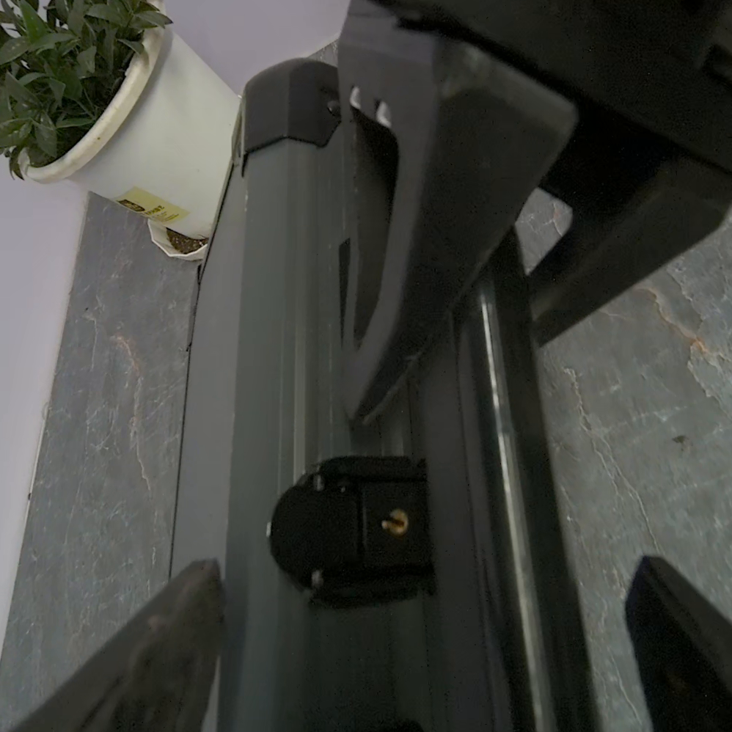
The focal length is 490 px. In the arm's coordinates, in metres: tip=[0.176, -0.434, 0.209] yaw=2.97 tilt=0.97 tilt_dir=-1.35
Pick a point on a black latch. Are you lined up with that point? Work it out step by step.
Black latch: pixel (352, 529)
Going straight down, the gripper lands at: (415, 586)
Offset right in the picture ≈ -0.007 m
Offset up in the picture ≈ 0.010 m
Picture right, in the arm's axes = (cos(yaw), sin(yaw)) = (cos(2.97), sin(2.97)) = (-0.985, 0.171)
Picture up, in the arm's axes = (-sin(yaw), cos(yaw)) = (-0.171, -0.985)
Move = offset right × picture right + offset up × picture up = -0.007 × (-0.985, 0.171) + 0.010 × (-0.171, -0.985) = (0.005, -0.011) m
Goal = tip + move = (0.176, -0.434) + (0.005, -0.011) = (0.181, -0.445) m
Distance to move = √(0.005² + (-0.011)²) = 0.012 m
Lined up (within 0.02 m)? 0.012 < 0.02, so yes
